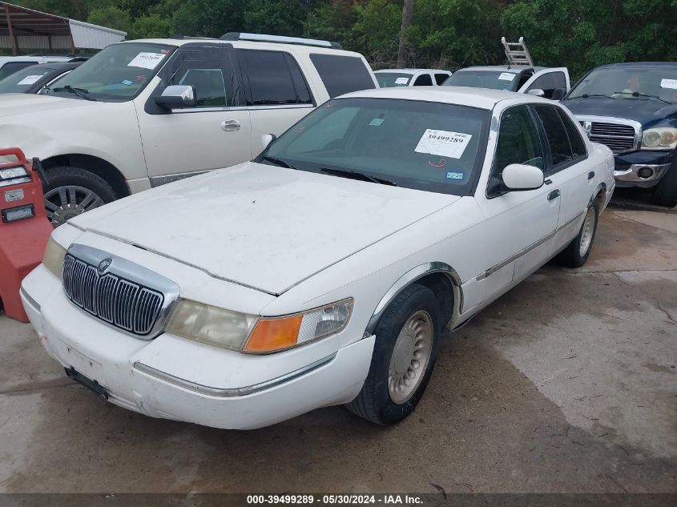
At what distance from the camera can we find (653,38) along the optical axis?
49.0ft

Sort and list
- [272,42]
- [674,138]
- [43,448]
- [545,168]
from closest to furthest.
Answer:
1. [43,448]
2. [545,168]
3. [272,42]
4. [674,138]

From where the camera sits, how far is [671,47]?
598 inches

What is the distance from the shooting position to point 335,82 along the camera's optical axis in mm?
6648

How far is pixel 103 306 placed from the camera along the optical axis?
269 cm

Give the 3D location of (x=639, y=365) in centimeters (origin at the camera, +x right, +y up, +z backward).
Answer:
(195, -73, -390)

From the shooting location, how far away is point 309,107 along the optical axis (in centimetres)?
641

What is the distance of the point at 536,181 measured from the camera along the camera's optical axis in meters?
3.49

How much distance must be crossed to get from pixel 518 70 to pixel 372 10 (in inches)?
482

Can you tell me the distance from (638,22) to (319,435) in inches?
645

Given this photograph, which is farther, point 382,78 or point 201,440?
point 382,78

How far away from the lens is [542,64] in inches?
675

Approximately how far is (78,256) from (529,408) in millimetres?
2508

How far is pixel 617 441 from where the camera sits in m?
3.10

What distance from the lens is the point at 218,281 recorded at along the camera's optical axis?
2508 millimetres

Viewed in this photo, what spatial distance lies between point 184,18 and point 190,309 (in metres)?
27.9

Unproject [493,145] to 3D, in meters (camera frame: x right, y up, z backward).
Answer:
(0.95, 0.67, -3.72)

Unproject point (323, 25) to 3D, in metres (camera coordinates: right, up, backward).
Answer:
(-0.62, 9.26, -24.47)

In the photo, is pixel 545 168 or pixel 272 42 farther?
pixel 272 42

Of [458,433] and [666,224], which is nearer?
[458,433]

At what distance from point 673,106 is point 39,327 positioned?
27.0 ft

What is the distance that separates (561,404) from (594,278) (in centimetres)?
240

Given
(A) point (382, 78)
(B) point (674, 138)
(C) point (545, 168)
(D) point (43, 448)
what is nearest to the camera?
(D) point (43, 448)
